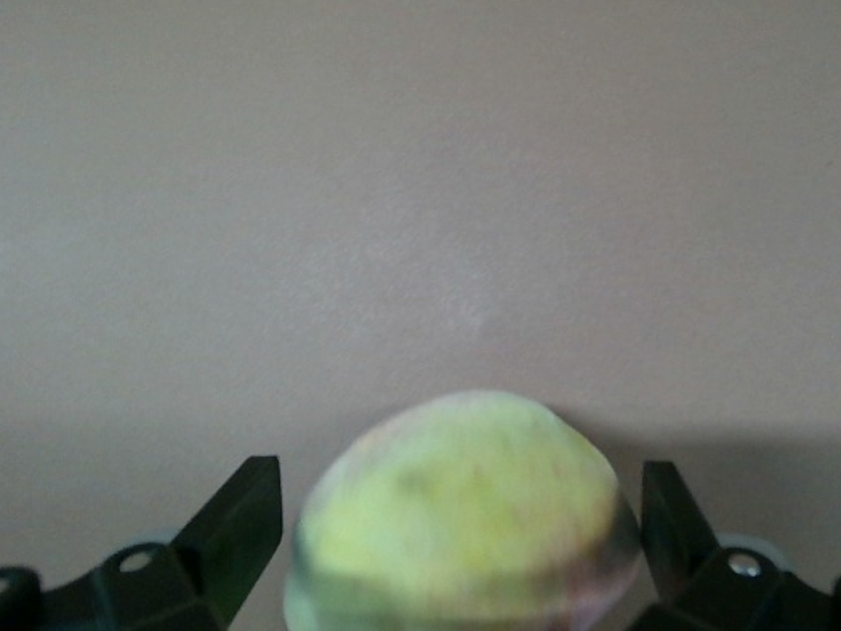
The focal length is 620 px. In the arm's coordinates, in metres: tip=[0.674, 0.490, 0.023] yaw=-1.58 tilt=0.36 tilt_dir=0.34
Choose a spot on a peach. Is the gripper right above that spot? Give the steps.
Peach: at (457, 503)
Going straight down, the gripper lands at: (467, 474)
Error right in the picture ≈ 0.005 m
Error up in the picture ≈ -0.001 m
Picture right, in the arm's axes = (cos(yaw), sin(yaw)) = (cos(-1.58), sin(-1.58)) = (-0.009, -1.000)
Picture up, in the arm's axes = (-sin(yaw), cos(yaw)) = (1.000, -0.009)
Move = error right × picture right + error up × picture up = 0.005 × (-0.009, -1.000) + (-0.001) × (1.000, -0.009) = (-0.001, -0.005) m
Target = tip + move = (0.674, 0.490) + (-0.001, -0.005) = (0.673, 0.485) m
Distance to move = √((-0.001)² + (-0.005)²) = 0.005 m
Lined up (within 0.02 m)? 0.005 < 0.02, so yes
